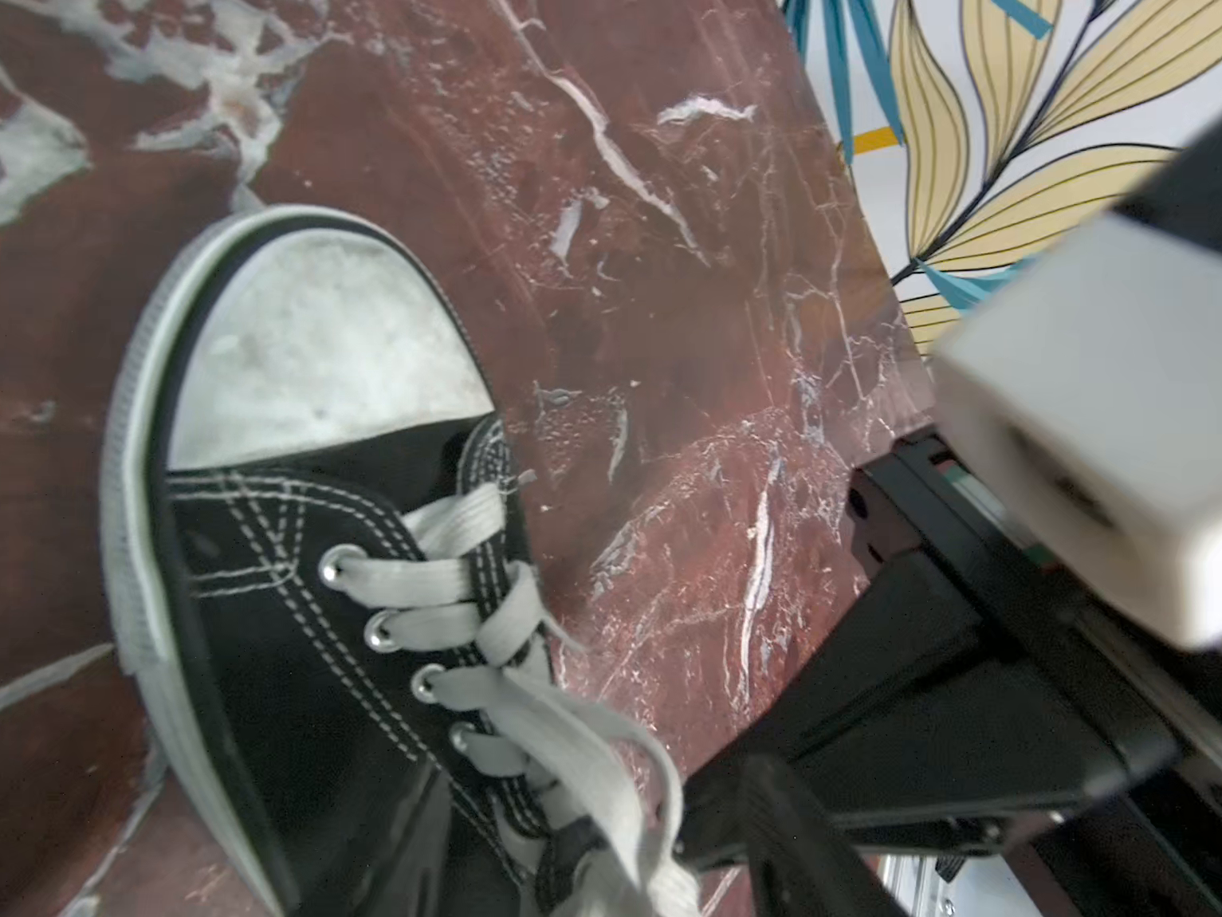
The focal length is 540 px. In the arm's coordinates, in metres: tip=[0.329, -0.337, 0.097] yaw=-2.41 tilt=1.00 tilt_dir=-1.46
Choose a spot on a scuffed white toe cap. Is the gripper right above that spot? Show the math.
Scuffed white toe cap: pixel (332, 356)
Where the gripper would land: (500, 755)
Error right in the picture ≈ -0.044 m
Error up in the picture ≈ 0.077 m
Picture right, in the arm's axes = (cos(yaw), sin(yaw)) = (cos(-2.41), sin(-2.41)) = (-0.744, -0.668)
Picture up, in the arm's axes = (-sin(yaw), cos(yaw)) = (0.668, -0.744)
Move = error right * picture right + error up * picture up = -0.044 * (-0.744, -0.668) + 0.077 * (0.668, -0.744) = (0.084, -0.028) m
New position = tip + move = (0.329, -0.337) + (0.084, -0.028) = (0.413, -0.365) m
Distance to move = sqrt(0.084^2 + (-0.028)^2) = 0.089 m
Lined up (within 0.02 m)? 0.089 >= 0.02, so no
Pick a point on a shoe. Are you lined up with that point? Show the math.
Shoe: pixel (332, 623)
Where the gripper would land: (500, 755)
Error right in the picture ≈ -0.034 m
Error up in the picture ≈ 0.026 m
Picture right, in the arm's axes = (cos(yaw), sin(yaw)) = (cos(-2.41), sin(-2.41)) = (-0.744, -0.668)
Picture up, in the arm's axes = (-sin(yaw), cos(yaw)) = (0.668, -0.744)
Move = error right * picture right + error up * picture up = -0.034 * (-0.744, -0.668) + 0.026 * (0.668, -0.744) = (0.043, 0.003) m
New position = tip + move = (0.329, -0.337) + (0.043, 0.003) = (0.372, -0.334) m
Distance to move = sqrt(0.043^2 + 0.003^2) = 0.043 m
Lined up (within 0.02 m)? 0.043 >= 0.02, so no
